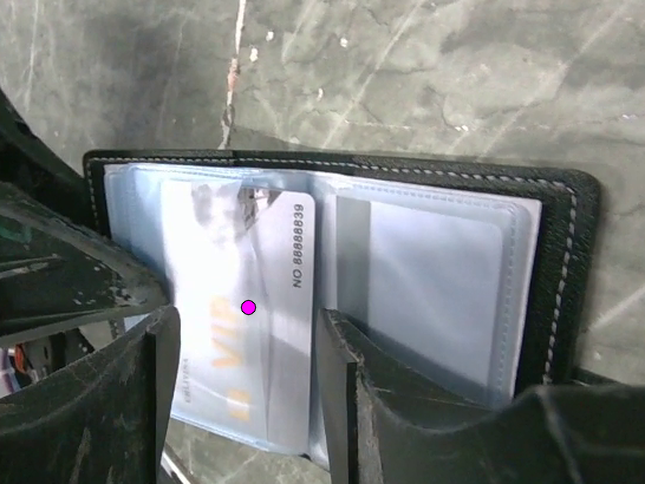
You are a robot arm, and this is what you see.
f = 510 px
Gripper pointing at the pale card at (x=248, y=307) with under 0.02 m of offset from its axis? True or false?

true

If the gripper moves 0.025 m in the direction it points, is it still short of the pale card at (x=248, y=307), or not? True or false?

false

